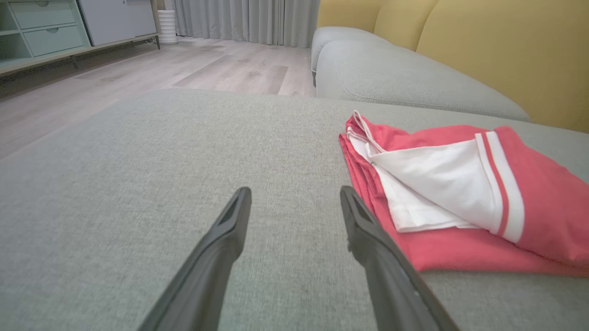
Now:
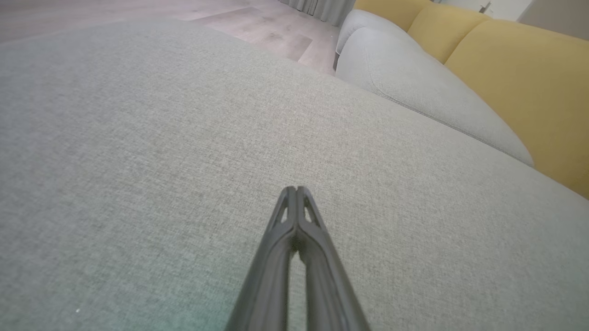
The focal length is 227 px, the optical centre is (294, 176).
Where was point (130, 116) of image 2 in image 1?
[132, 183]
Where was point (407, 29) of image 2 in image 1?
[373, 30]
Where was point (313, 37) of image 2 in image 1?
[288, 64]
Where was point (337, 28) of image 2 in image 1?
[308, 49]
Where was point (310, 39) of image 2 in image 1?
[286, 67]
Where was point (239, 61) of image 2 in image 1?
[216, 110]
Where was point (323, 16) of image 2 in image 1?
[293, 42]
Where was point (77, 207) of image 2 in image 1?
[103, 266]
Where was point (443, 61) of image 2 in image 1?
[414, 49]
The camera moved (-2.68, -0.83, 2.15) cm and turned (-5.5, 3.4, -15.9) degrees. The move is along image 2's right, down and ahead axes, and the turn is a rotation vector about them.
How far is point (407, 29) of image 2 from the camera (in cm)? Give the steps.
In image 1: (373, 30)
Lens distortion: small
Corrected for the turn = (373, 30) rotated by (5.5, -3.4, 15.9) degrees = (404, 29)
Parallax in x = 404 - 407 = -3 px, too small to triangulate
Depth by eye ~ 221.6 cm
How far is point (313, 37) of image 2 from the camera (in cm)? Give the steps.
In image 1: (288, 64)
Lens distortion: small
Corrected for the turn = (288, 64) rotated by (5.5, -3.4, 15.9) degrees = (310, 37)
Parallax in x = 310 - 313 = -3 px, too small to triangulate
Depth by eye ~ 214.2 cm
